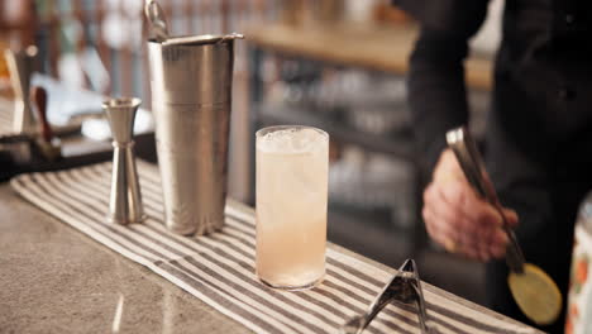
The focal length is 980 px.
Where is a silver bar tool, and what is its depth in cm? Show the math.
Position in the image: (483, 186)
Opposite edges: (454, 129), (523, 270)
Span in pixels = √((523 - 454)² + (270 - 129)²) = 157 px
Real span ≈ 14.4 cm
Depth = focal length · real span / span in pixels = 980 · 14.4 / 157 = 89.9 cm
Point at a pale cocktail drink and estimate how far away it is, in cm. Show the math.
Position in the image: (291, 205)
Opposite edges: (290, 289), (292, 127)
Span in pixels = √((292 - 290)² + (289 - 127)²) = 162 px
Real span ≈ 13.6 cm
Depth = focal length · real span / span in pixels = 980 · 13.6 / 162 = 82.3 cm
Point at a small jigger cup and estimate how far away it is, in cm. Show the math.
Position in the image: (124, 162)
Opposite edges: (122, 98), (125, 224)
Span in pixels = √((125 - 122)² + (224 - 98)²) = 126 px
Real span ≈ 12.4 cm
Depth = focal length · real span / span in pixels = 980 · 12.4 / 126 = 96.4 cm
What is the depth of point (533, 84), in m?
1.122
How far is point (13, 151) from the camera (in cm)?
110.5
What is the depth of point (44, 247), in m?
0.903
